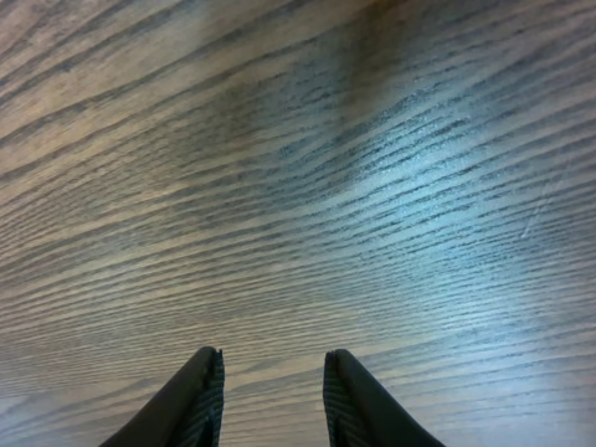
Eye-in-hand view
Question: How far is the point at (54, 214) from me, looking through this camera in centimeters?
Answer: 13.0

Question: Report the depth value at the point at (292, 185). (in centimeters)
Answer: 11.0

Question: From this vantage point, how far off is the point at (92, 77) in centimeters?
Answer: 9.5

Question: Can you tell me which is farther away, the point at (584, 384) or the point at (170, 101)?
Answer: point at (584, 384)

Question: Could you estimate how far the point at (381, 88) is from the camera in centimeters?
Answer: 9.0

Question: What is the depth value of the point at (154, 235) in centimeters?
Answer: 13.1

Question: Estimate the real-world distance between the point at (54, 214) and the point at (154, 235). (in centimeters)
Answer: 3.5

